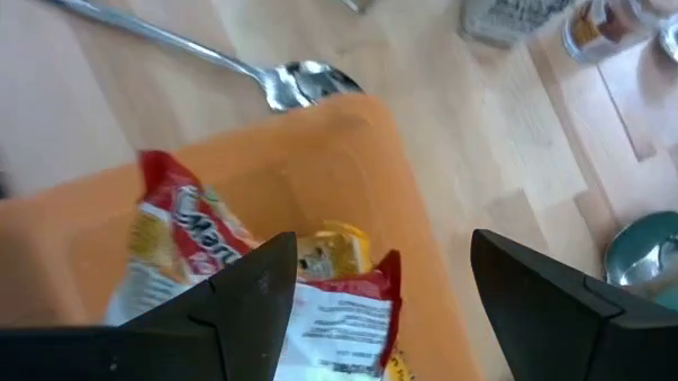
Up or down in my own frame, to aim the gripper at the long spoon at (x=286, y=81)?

up

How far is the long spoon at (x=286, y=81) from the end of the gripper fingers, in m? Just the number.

0.133

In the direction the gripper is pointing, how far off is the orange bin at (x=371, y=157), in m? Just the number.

0.119

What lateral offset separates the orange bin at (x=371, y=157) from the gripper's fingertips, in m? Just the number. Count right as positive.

-0.003

